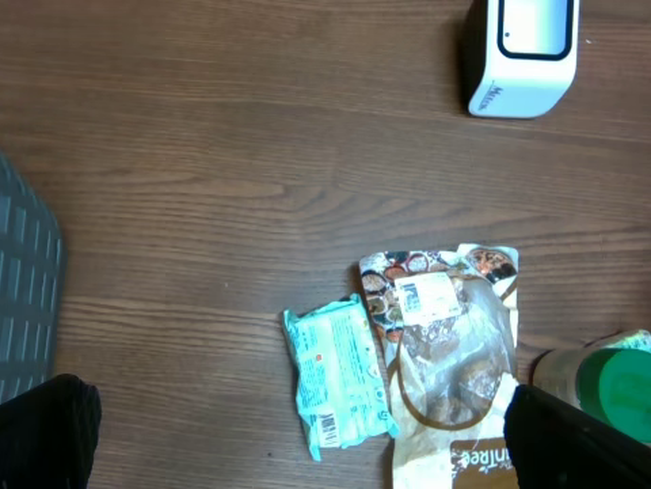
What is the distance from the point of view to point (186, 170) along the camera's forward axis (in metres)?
0.41

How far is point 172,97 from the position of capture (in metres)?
0.43

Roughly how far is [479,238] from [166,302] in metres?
0.30

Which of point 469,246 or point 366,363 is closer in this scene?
point 366,363

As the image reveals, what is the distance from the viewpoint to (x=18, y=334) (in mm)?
273

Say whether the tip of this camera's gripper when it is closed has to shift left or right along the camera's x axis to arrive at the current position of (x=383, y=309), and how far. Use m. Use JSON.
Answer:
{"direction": "right", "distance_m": 0.055}

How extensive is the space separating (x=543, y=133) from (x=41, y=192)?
0.51 meters

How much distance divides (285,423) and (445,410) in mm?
133

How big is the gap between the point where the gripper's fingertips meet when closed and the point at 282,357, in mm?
298

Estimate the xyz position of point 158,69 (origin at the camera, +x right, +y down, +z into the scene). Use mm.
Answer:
(-171, -178, 438)

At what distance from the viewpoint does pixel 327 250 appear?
0.41m

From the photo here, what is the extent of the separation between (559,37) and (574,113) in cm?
10.0

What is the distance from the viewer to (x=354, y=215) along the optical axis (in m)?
0.43

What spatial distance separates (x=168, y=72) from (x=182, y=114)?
50 mm

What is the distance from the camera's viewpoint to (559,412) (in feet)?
0.27

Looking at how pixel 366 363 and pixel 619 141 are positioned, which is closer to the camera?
pixel 366 363

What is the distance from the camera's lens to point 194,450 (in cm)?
35.6

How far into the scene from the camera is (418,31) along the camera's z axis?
0.49 meters

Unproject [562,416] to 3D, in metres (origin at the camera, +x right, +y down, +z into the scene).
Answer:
(0.042, 0.031, 0.081)

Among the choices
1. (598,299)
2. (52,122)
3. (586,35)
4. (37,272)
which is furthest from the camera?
(586,35)

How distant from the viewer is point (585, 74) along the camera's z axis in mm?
507

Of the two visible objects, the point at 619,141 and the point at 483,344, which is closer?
the point at 483,344

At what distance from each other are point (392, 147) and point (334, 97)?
0.262ft

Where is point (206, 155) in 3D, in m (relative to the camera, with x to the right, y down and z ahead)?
(-0.116, -0.086, 0.422)

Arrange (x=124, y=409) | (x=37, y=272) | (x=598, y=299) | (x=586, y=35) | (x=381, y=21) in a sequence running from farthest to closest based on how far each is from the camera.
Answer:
(x=586, y=35)
(x=381, y=21)
(x=598, y=299)
(x=124, y=409)
(x=37, y=272)

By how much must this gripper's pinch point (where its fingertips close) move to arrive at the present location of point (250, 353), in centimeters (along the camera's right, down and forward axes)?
(-5.9, 6.1, 28.6)

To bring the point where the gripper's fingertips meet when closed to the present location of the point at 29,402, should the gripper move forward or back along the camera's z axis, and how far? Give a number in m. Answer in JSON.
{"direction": "back", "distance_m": 0.021}
